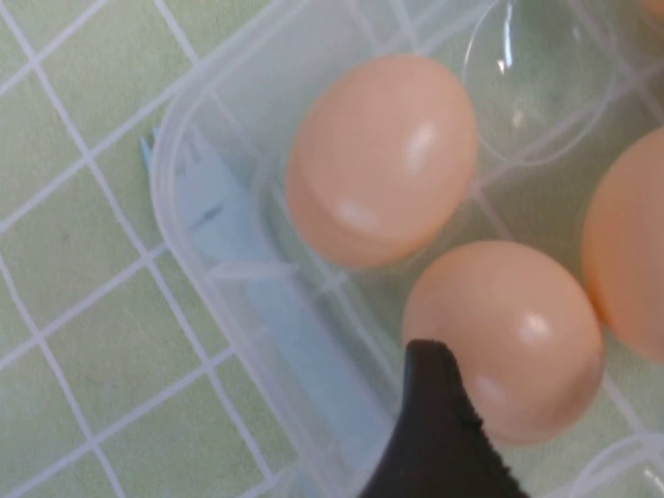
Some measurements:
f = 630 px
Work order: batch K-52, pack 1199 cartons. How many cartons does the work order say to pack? The work order says to pack 1199 cartons.
Of the surface at [339, 217] and the surface at [325, 459], which has the smaller depth? Of the surface at [339, 217] and the surface at [325, 459], the shallower in depth is the surface at [339, 217].
Taking depth into account, what's the distance between the surface at [640, 393] and the egg located at [514, 332]? A rough figure will do. distance from the surface at [640, 393] to the egg located at [514, 332] is roughly 6 cm
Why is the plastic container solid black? The container isn't black; it is clear, see-through plastic.
Please compare the egg located at [514, 332] and the surface at [242, 395] and say which is nearer to the camera. Between the egg located at [514, 332] and the surface at [242, 395], the one that comes first in depth is the egg located at [514, 332].
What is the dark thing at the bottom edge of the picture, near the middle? It looks like a finger of the gripper.
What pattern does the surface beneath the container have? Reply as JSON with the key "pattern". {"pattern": "grid of pale lines"}
